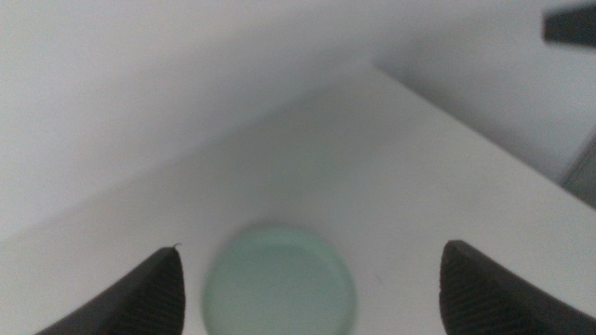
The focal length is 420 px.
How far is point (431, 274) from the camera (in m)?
0.57
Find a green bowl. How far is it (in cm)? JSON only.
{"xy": [278, 285], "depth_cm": 54.3}
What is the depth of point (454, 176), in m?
0.70
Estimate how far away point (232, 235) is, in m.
0.60
